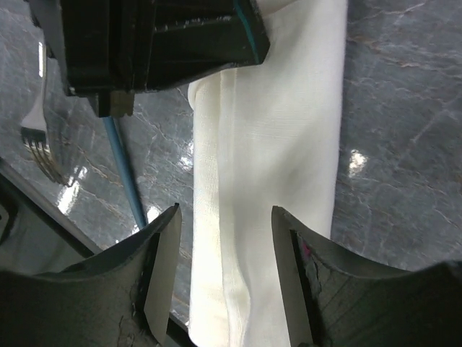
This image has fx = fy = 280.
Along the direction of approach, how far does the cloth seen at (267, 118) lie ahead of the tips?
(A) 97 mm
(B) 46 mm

B

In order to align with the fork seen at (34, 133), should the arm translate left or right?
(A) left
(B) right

A

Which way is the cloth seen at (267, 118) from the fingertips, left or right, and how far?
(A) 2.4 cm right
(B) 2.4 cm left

A

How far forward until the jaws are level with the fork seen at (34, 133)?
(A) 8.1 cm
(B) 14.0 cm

A

